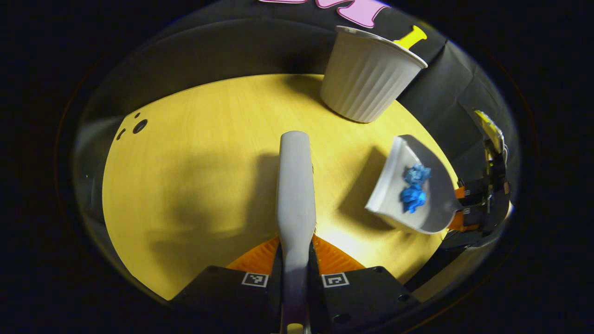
Depth ordering question: the yellow bench near (195, 185) in front of the spot at pixel (364, 172) relative to the camera? (Y/N)
Y
Depth ordering question: the spot at pixel (326, 182) in front of the spot at pixel (208, 89) relative to the camera? (Y/N)
Y
Depth ordering question: the spot at pixel (322, 225) in front of the spot at pixel (338, 122) relative to the camera? (Y/N)
Y
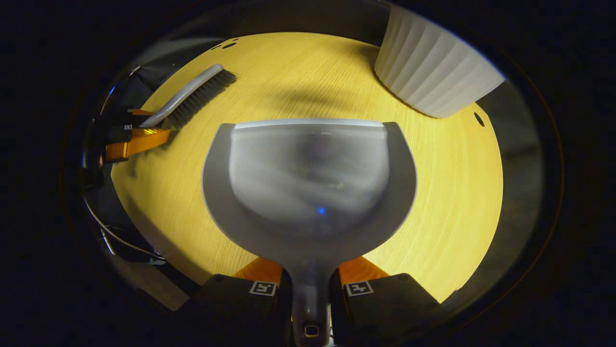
Depth ordering question: the spot at pixel (269, 272) in front of the grey dustpan near (308, 183) relative to the camera? (Y/N)
Y
Depth ordering question: the broom near (195, 96) in front of the spot at pixel (328, 65) relative to the camera? (Y/N)
Y
Depth ordering question: the spot at pixel (393, 150) in front of the spot at pixel (361, 116) relative to the camera? (Y/N)
Y
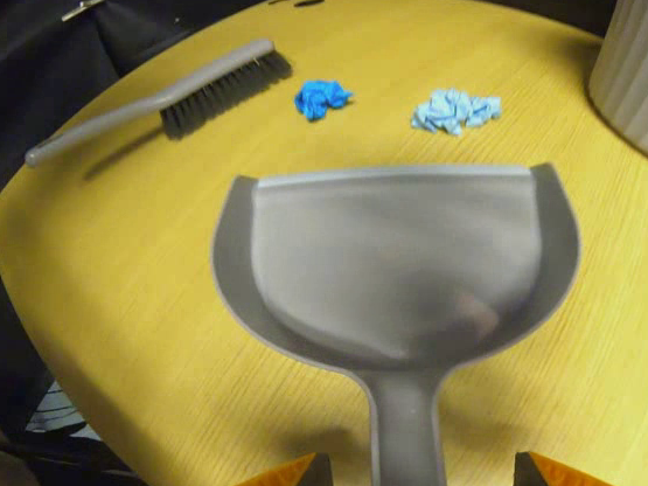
Depth ordering question: the dustpan near (397, 259) in front of the spot at pixel (265, 173) relative to the camera? (Y/N)
Y
Depth ordering question: the spot at pixel (444, 300) in front of the spot at pixel (398, 103) relative to the camera? (Y/N)
Y
Depth ordering question: the spot at pixel (492, 479) in front of the spot at pixel (352, 257) relative to the camera? (Y/N)
Y
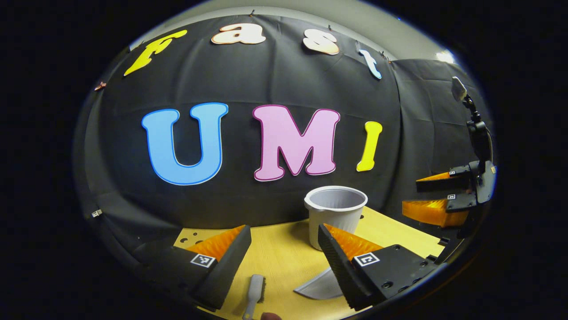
Depth ordering question: the spot at pixel (329, 204) in front of the desktop near (284, 260) relative to the camera? (Y/N)
N
Depth ordering question: the spot at pixel (383, 106) in front of the spot at pixel (301, 75) relative to the camera? (Y/N)
N
